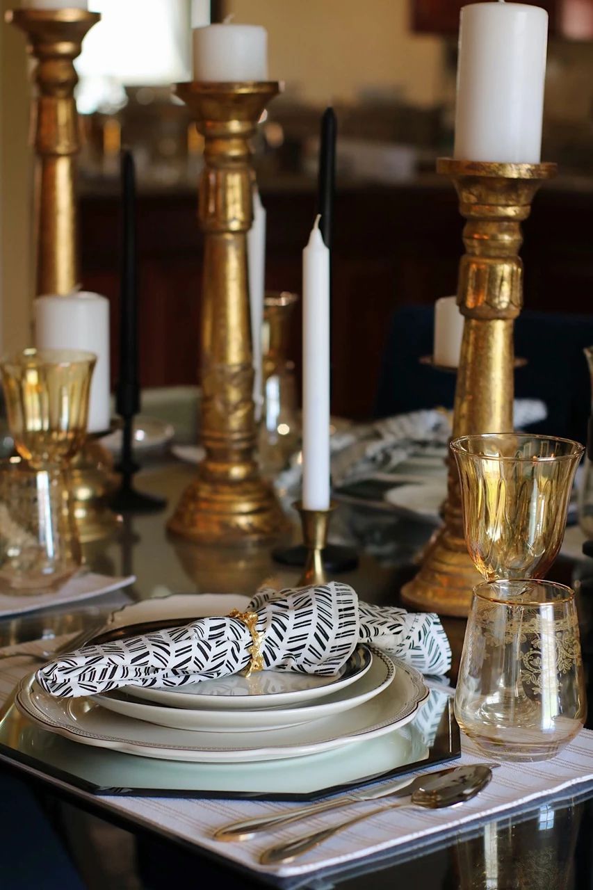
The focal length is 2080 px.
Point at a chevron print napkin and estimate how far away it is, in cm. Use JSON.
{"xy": [229, 645], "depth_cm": 137.2}
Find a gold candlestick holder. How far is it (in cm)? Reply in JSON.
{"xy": [62, 212], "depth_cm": 218.2}
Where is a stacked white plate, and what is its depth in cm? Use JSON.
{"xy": [233, 702], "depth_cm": 132.8}
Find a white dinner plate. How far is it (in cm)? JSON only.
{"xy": [222, 743], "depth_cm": 132.2}
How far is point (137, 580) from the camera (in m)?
1.802
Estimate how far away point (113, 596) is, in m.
1.745
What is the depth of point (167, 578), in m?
1.813
